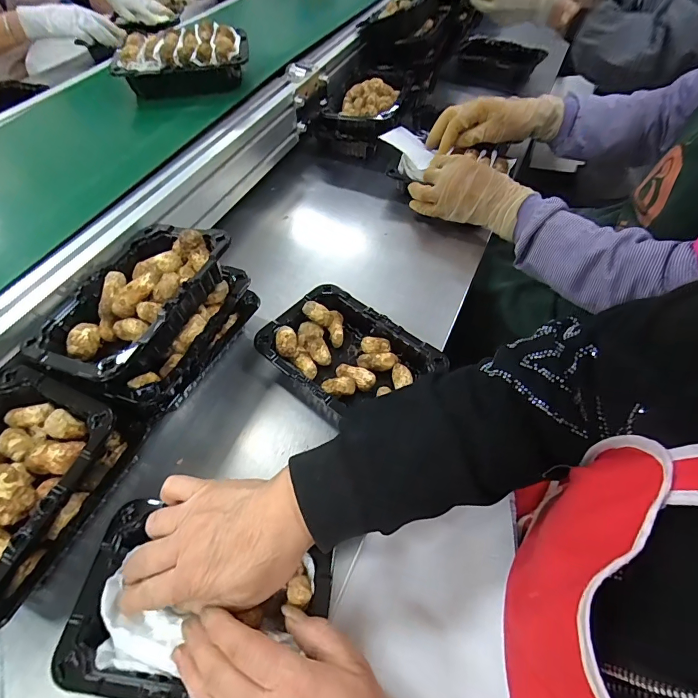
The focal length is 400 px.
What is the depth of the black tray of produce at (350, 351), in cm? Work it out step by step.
Edges: (254, 337), (447, 366)
True size: about 21.8 cm
Size in pixels = sqrt((447 - 254)^2 + (366 - 337)^2) = 195 px
Distance from the camera = focal length * true size / size in pixels = 400 * 21.8 / 195 = 44.7 cm
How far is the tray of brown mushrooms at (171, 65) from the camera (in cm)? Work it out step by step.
Edges: (110, 67), (248, 52)
True size: about 19.8 cm
Size in pixels = sqrt((248 - 110)^2 + (67 - 52)^2) = 139 px
Distance from the camera = focal length * true size / size in pixels = 400 * 19.8 / 139 = 57.0 cm
